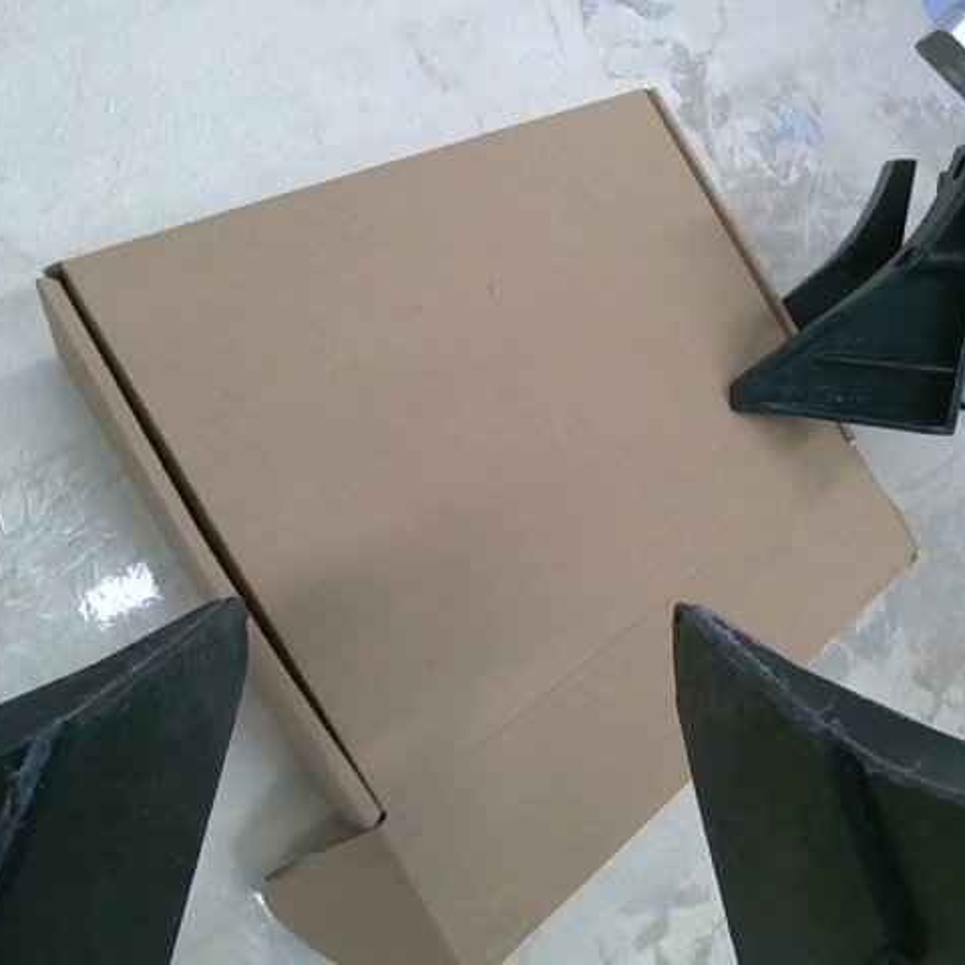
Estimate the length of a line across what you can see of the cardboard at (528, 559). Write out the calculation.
True size ≈ 23.8 cm
Endpoints: (380, 170), (632, 833)
Size in pixels = sqrt((632 - 380)^2 + (833 - 170)^2) = 709 px
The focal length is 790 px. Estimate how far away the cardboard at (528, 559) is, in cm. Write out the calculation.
Depth = focal length * true size / size in pixels = 790 * 23.8 / 709 = 26.5 cm
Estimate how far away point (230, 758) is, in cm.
26.3
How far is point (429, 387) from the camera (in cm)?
25.8
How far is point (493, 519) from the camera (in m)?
0.258
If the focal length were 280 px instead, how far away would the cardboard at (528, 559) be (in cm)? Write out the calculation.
Depth = focal length * true size / size in pixels = 280 * 23.8 / 709 = 9.4 cm
